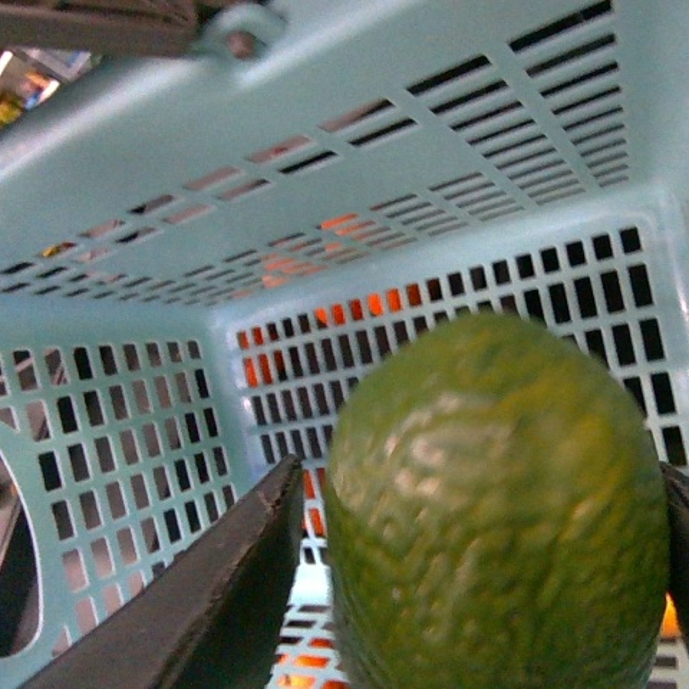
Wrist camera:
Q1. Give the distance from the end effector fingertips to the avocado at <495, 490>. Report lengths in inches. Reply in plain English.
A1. The gap between the jaw tips and the avocado at <495, 490> is about 1.2 in.

